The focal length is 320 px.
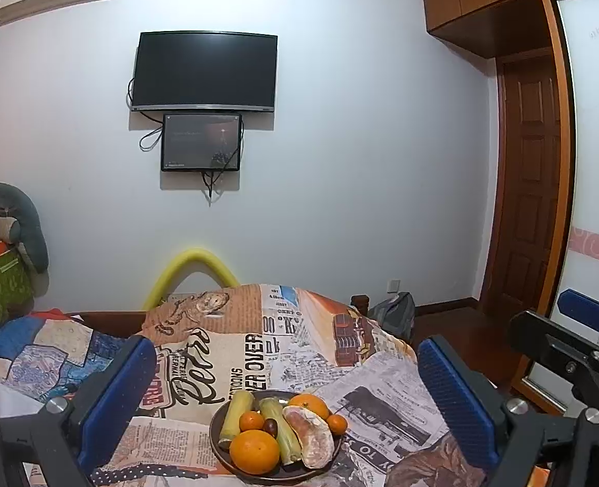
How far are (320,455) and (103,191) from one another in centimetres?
158.0

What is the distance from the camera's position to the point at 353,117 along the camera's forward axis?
67.93 inches

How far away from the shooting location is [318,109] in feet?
5.430

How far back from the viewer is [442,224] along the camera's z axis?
209.9cm

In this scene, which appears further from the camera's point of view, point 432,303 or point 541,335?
point 432,303

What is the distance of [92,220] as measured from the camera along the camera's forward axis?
1.414 m

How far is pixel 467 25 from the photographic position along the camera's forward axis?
57.77 inches

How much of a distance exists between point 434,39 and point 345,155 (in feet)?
3.856

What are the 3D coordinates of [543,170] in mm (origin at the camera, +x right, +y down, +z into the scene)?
(1657, -498, 1646)

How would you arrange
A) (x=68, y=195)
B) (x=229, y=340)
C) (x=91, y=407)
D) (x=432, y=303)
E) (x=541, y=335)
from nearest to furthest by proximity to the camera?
1. (x=91, y=407)
2. (x=541, y=335)
3. (x=229, y=340)
4. (x=68, y=195)
5. (x=432, y=303)

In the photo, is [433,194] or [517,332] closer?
[517,332]

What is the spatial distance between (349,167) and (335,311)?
1104 millimetres

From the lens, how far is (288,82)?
157.3 centimetres

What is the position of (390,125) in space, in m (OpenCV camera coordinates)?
(0.562, -0.724, 1.807)

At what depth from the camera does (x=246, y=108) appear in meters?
1.474

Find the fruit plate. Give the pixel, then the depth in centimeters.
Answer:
(235, 463), 32.5 centimeters

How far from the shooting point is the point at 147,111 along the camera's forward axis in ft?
4.561

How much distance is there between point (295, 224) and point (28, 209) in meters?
1.480
